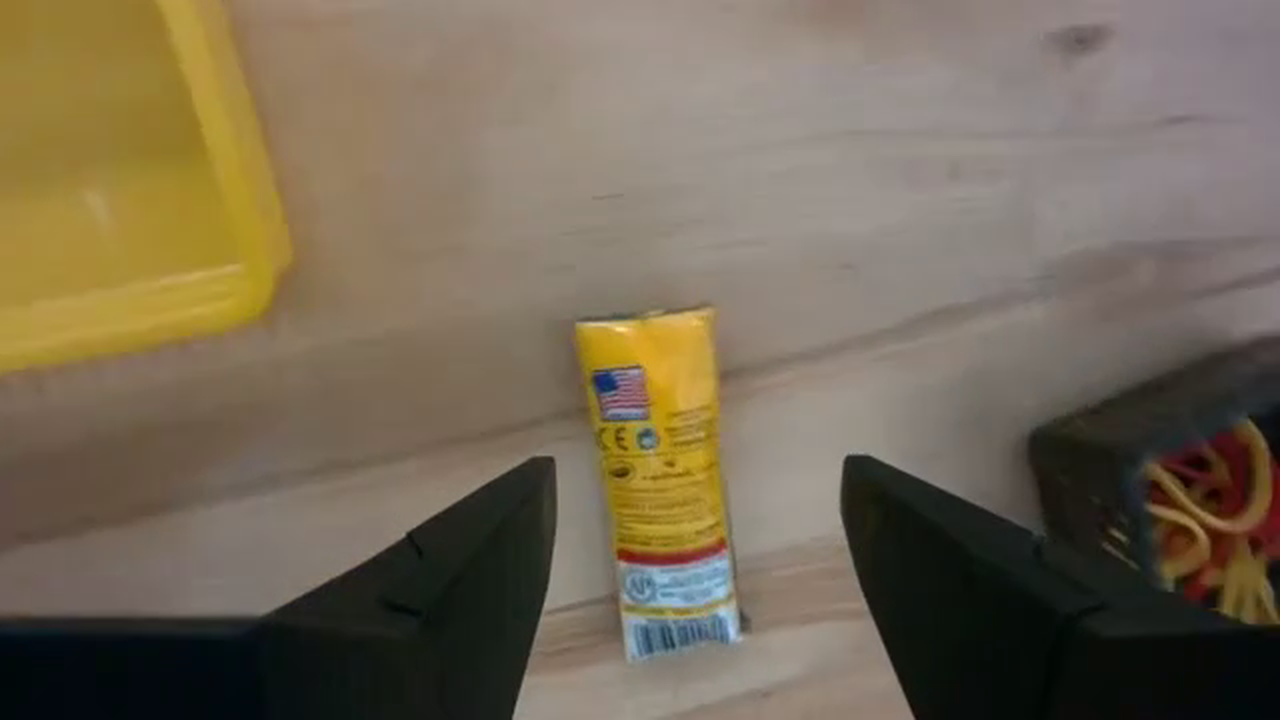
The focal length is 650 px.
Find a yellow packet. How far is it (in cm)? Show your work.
Position in the image: (657, 481)
Opposite edges: (644, 315), (683, 649)
Apparent size = sqrt((683 - 644)**2 + (649 - 315)**2) = 336 px
Physical size ~ 9.0 cm
Distance = focal length * physical size / apparent size = 650 * 9.0 / 336 = 17.4 cm
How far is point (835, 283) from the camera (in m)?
0.186
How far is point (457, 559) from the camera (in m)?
0.068
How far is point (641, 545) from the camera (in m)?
0.168
